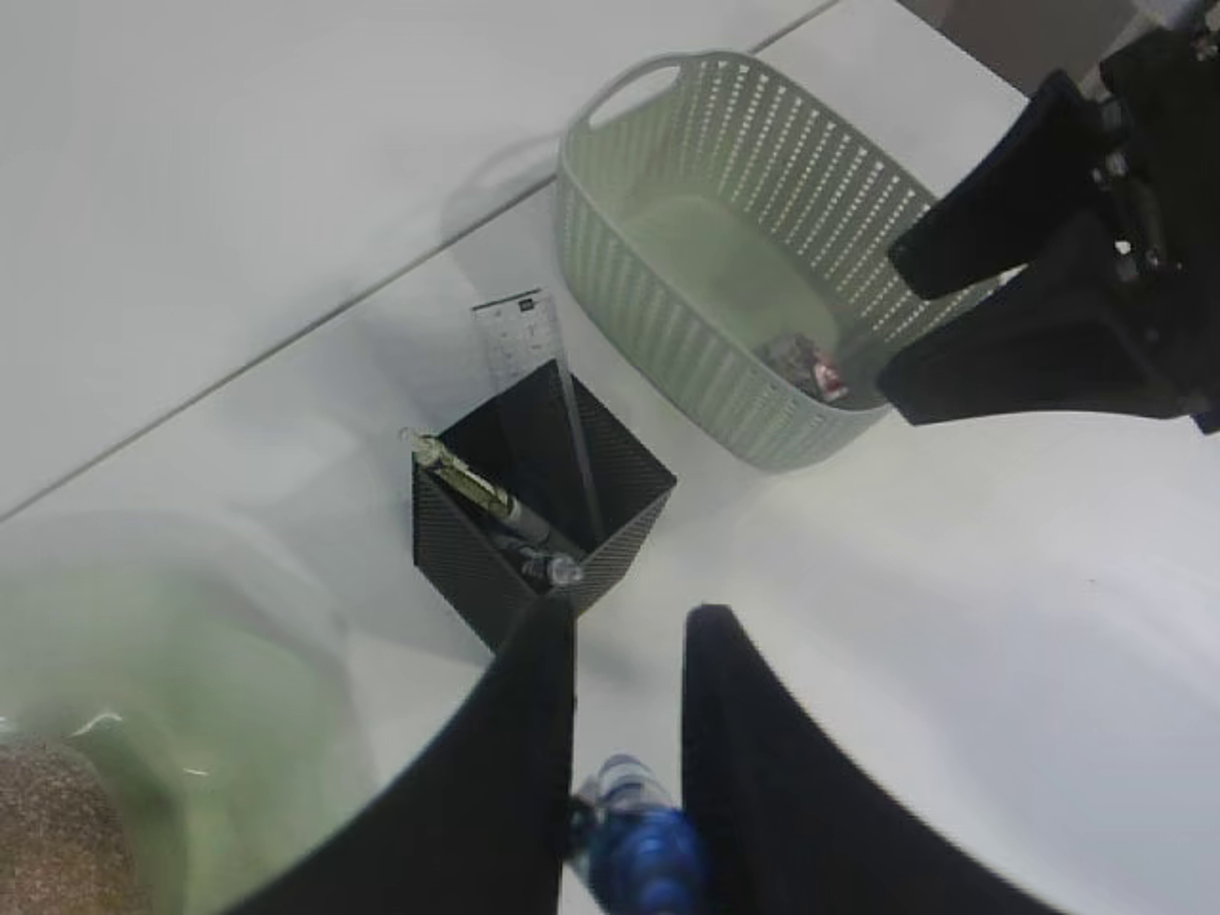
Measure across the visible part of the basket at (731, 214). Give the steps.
Real span: about 17.3 cm
Opposite edges: (641, 371), (849, 125)
Span in pixels = sqrt((849 - 641)^2 + (371 - 125)^2) = 322 px
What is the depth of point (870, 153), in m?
0.500
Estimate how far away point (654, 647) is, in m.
0.437
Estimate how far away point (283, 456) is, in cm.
44.9
